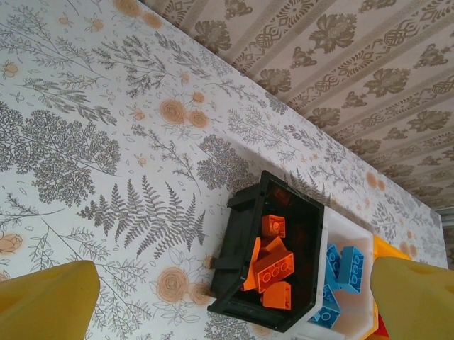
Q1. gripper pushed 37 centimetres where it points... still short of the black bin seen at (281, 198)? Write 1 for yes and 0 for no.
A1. 0

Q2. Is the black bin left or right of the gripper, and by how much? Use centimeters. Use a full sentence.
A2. Relative to the jaws, the side-to-side position of the black bin is 7.3 centimetres right.

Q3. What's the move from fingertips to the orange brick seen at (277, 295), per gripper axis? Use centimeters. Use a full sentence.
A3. In gripper coordinates, the offset from the fingertips to the orange brick seen at (277, 295) is 5.8 centimetres right, 22.5 centimetres down and 17.6 centimetres forward.

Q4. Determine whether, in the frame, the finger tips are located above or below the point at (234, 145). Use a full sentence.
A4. The finger tips appear below the point at (234, 145) in the frame.

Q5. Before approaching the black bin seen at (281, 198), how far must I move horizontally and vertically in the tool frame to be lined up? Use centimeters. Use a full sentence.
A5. In gripper coordinates, pointing the fingers straight at the black bin seen at (281, 198) calls for a shift of 7.3 centimetres right and 14.2 centimetres down.

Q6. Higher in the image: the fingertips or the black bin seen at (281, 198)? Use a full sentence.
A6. In the image, the black bin seen at (281, 198) appears higher than the fingertips.

